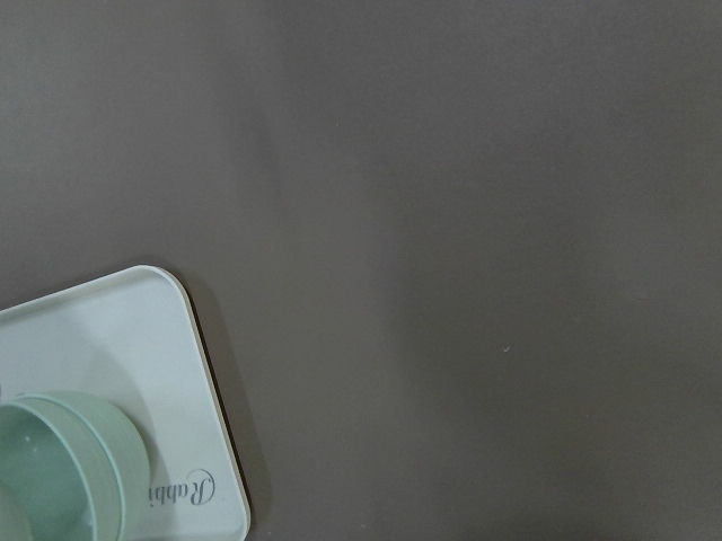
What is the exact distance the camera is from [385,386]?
0.333m

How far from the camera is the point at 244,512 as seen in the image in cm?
36.8

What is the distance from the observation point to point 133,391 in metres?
0.396

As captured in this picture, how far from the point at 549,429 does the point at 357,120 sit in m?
0.217

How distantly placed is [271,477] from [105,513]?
10.6 cm

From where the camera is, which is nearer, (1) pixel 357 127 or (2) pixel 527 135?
(2) pixel 527 135

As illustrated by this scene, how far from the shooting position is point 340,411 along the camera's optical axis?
346mm

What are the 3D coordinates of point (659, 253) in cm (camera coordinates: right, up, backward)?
(15.7, 0.8, -27.5)

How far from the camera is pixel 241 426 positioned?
1.218ft

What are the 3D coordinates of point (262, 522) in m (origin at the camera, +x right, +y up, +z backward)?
(-0.072, -0.183, -0.375)

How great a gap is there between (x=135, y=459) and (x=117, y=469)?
27mm

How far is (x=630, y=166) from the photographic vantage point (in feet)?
0.901

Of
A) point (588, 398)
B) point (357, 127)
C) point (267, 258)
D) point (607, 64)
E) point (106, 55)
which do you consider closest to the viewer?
point (607, 64)

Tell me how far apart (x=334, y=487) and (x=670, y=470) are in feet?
0.668

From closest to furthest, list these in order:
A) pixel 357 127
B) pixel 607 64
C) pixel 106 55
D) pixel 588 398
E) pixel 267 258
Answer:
pixel 607 64
pixel 588 398
pixel 357 127
pixel 267 258
pixel 106 55

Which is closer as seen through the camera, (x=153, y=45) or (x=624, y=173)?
(x=624, y=173)

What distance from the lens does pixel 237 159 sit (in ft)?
1.142

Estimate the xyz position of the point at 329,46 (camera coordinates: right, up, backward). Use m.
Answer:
(-0.020, 0.136, -0.319)

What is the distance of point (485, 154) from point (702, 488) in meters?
0.217

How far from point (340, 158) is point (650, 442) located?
0.242m

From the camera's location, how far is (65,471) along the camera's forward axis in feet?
1.198

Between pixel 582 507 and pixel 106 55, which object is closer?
pixel 582 507

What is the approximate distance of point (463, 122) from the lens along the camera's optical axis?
0.981 feet
